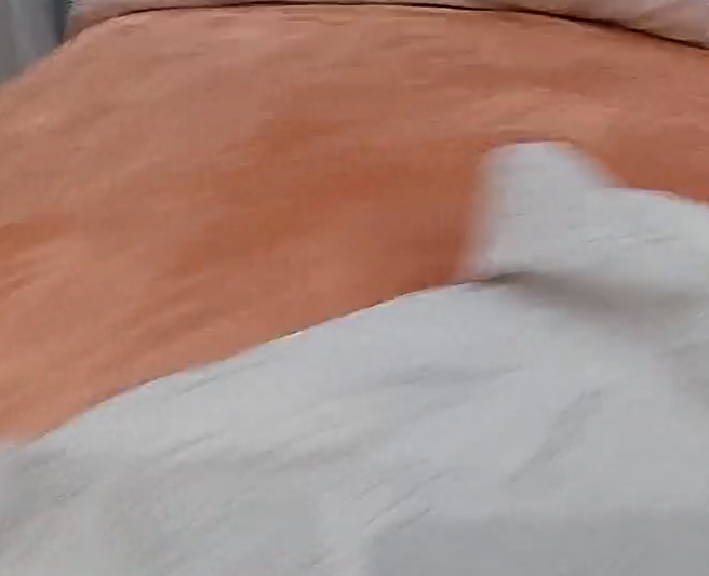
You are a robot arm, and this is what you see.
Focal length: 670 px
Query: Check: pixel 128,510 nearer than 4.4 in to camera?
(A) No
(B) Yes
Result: (A)
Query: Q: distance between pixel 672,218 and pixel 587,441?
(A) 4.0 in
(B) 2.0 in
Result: (A)
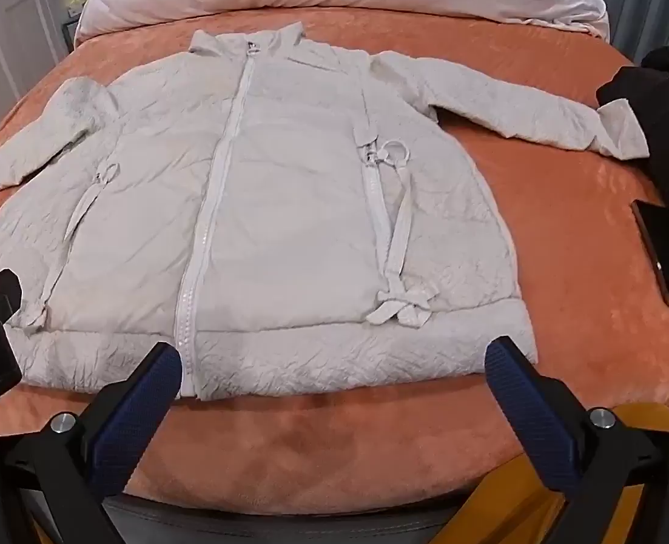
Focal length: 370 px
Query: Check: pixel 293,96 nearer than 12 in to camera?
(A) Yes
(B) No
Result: (B)
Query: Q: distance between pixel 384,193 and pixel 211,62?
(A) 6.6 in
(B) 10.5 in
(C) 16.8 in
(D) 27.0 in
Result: (C)
